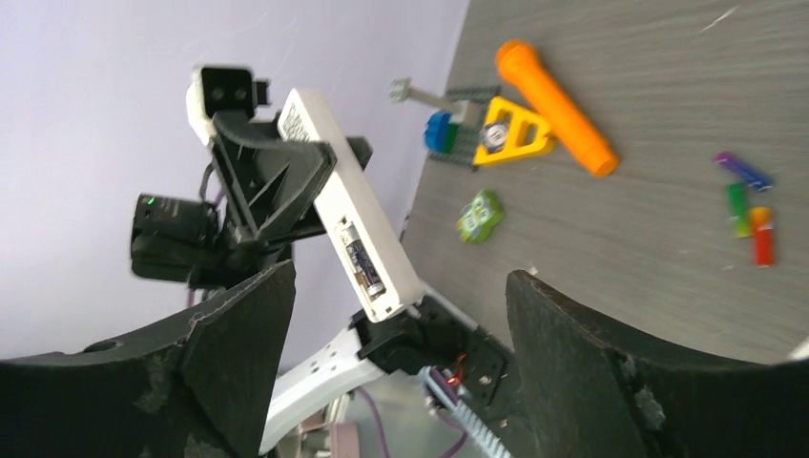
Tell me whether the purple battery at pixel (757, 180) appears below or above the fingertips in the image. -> Above.
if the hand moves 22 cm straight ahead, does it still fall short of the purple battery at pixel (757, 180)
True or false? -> False.
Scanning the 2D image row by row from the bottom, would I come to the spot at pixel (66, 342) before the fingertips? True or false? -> True.
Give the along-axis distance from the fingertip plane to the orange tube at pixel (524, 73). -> 0.377 m.
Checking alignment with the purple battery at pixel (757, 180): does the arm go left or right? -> Right.
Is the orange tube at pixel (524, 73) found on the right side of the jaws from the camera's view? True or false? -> True.
